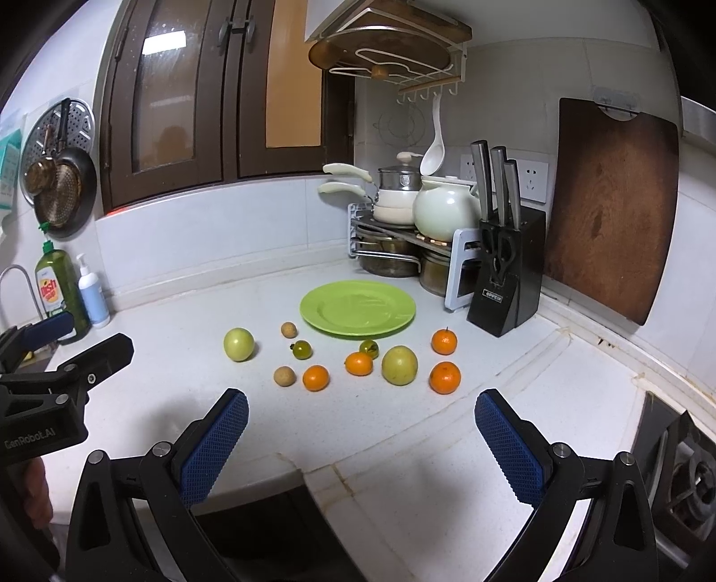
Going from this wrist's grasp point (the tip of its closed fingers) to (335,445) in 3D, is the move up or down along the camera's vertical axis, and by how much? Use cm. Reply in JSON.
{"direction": "down", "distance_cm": 11.4}

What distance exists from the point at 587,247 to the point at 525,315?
0.195 meters

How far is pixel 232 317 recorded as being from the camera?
515 millimetres

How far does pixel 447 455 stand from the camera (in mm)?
261

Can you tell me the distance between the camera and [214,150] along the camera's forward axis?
0.572 metres

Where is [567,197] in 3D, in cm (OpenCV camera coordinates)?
(40.2, -21.7, 39.7)

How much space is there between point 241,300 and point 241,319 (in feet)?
0.287

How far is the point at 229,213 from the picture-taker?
2.023 ft

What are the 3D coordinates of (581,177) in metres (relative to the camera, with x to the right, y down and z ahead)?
(0.417, -0.248, 0.357)

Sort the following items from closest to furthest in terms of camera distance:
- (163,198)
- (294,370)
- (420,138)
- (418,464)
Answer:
(418,464), (294,370), (163,198), (420,138)

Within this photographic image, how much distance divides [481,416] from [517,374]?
0.339 m

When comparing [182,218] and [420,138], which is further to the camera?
[420,138]

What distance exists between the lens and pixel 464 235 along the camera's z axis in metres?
0.461

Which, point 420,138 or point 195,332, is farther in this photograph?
point 420,138

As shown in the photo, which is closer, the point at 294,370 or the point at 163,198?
the point at 294,370

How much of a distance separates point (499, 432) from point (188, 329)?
0.549 meters

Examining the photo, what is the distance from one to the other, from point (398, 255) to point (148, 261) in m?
0.643

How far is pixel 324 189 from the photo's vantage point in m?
0.684

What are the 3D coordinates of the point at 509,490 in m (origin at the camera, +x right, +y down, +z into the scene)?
(0.154, 0.189, 0.210)

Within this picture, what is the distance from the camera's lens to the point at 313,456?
0.855 feet

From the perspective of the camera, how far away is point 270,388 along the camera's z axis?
35.0cm

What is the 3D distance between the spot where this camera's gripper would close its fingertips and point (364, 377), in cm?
25.7

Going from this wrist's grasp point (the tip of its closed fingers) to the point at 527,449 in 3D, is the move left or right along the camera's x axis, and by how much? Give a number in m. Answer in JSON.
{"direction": "right", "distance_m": 0.051}

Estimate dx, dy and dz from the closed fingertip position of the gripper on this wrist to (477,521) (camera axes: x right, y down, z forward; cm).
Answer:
(10.8, 16.5, 5.6)

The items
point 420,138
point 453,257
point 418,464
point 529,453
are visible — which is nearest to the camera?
point 529,453

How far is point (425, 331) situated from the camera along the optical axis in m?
0.483

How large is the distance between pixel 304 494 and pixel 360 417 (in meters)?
0.114
